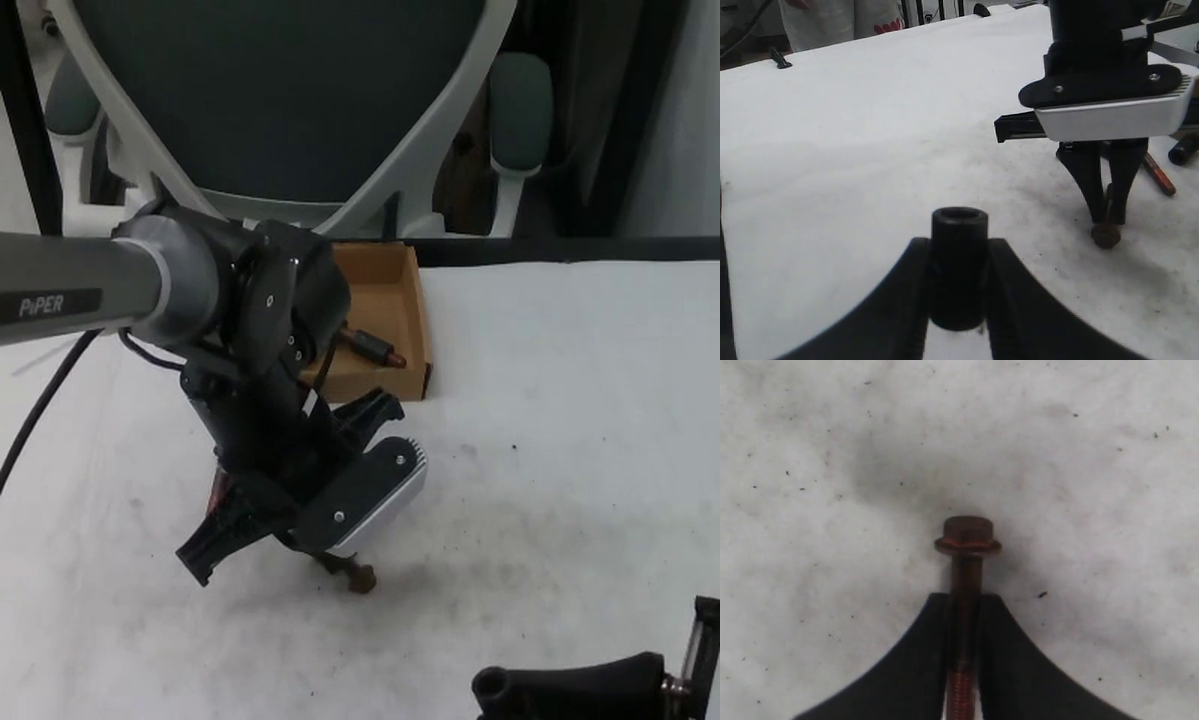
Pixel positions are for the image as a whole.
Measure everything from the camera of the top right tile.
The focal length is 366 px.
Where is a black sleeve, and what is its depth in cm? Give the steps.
Pixel: (959, 264)
Edge pixels: (957, 331), (960, 207)
Size in the image = √((960 − 957)² + (331 − 207)²) = 124 px
Physical size ≈ 3.7 cm
Distance = focal length × physical size ÷ size in the image = 366 × 3.7 ÷ 124 = 10.9 cm
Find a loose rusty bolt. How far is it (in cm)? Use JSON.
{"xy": [1156, 173], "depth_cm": 33.6}
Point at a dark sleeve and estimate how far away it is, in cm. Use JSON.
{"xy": [1181, 150], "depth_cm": 35.1}
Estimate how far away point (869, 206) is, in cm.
33.9
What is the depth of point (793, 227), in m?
0.323
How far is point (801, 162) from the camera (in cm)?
40.0
